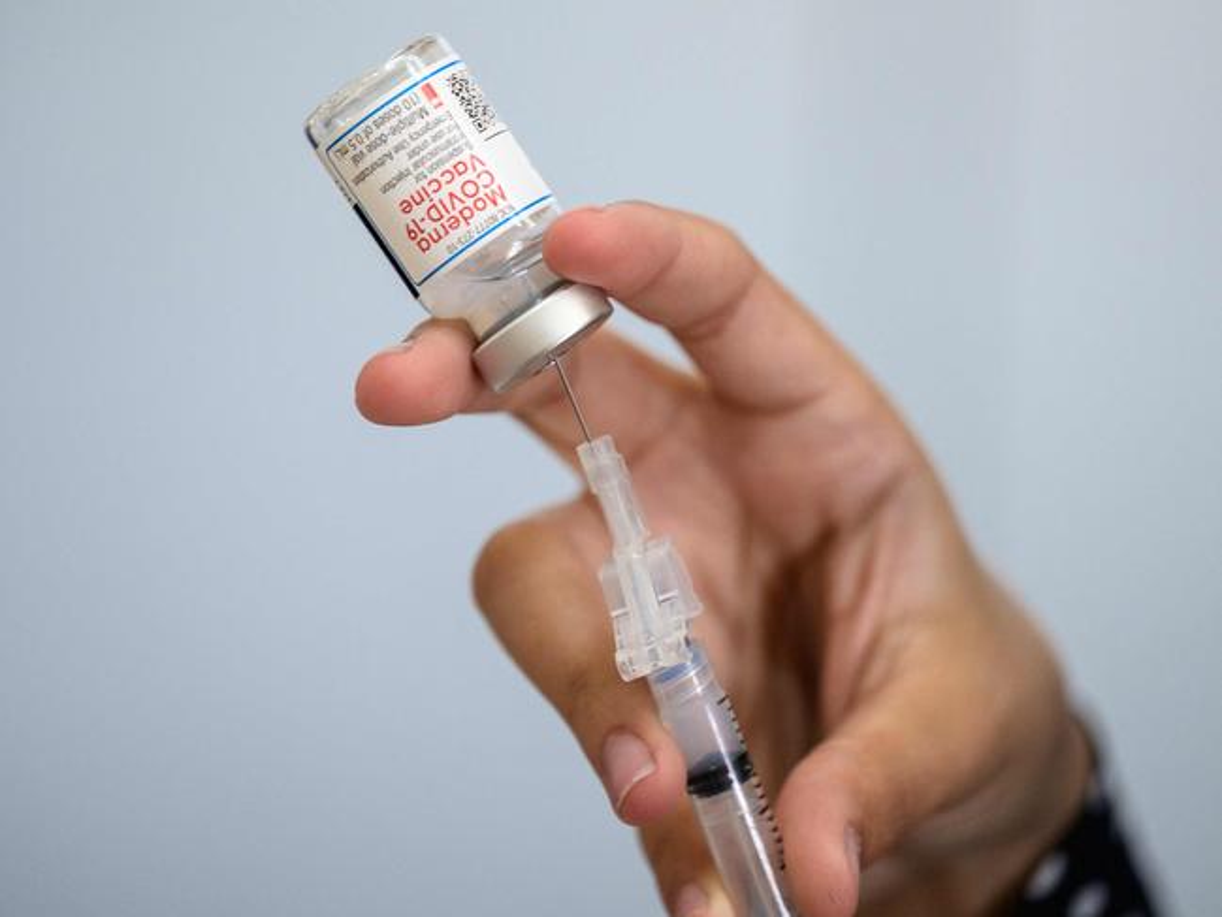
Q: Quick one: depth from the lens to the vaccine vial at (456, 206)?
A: The camera is 25.8 centimeters from the vaccine vial at (456, 206).
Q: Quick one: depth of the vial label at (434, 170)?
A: The camera is 25.7 centimeters from the vial label at (434, 170).
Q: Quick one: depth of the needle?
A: The camera is 27.2 centimeters from the needle.
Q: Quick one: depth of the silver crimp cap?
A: The camera is 26.6 centimeters from the silver crimp cap.
